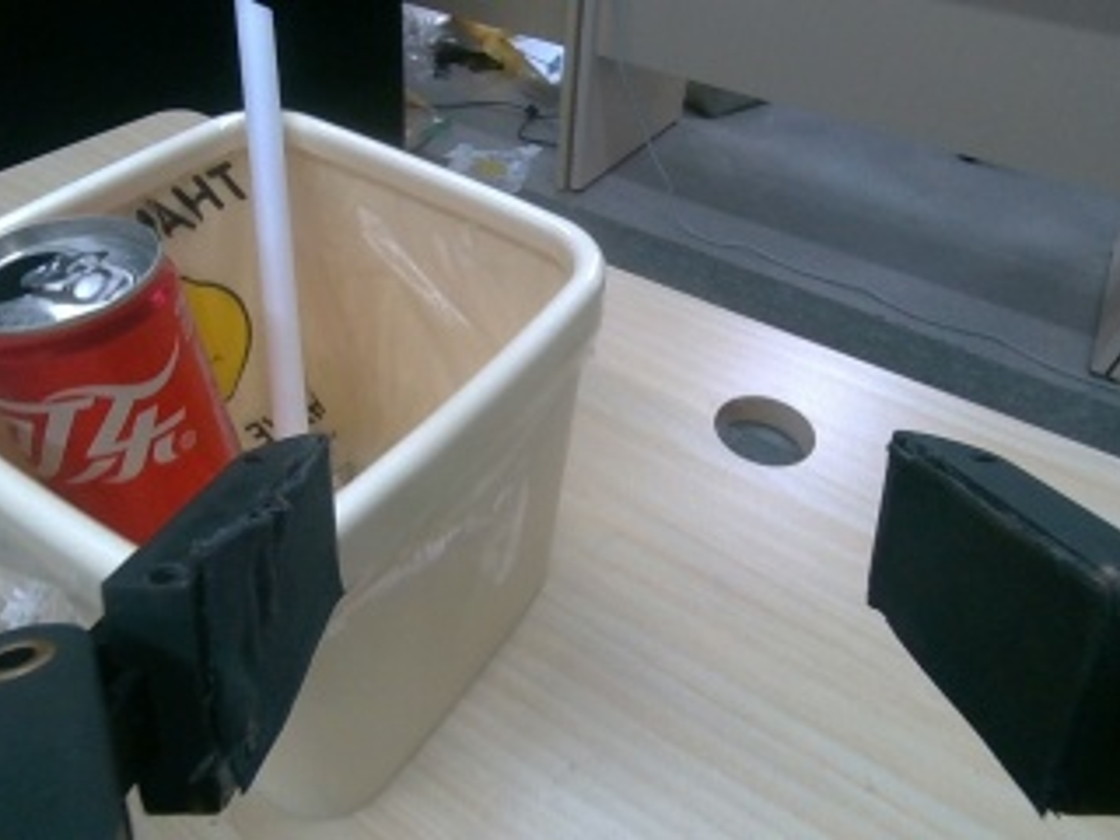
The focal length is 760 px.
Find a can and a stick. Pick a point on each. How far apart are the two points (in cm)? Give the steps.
Can: pixel (82, 397), depth ≈ 19.1 cm
Stick: pixel (271, 218), depth ≈ 25.2 cm
Offset in the image plane ≈ 6.7 cm
Depth offset = 25.2 − 19.1 = 6.1 cm
Straight-line distance = √(offset in the image plane² + depth offset²) = √(6.7² + 6.1²) = 9.1 cm
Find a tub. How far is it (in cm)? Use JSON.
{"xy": [470, 509], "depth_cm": 19.6}
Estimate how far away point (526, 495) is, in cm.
23.4
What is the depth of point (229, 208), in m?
0.28
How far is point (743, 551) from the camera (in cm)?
32.7
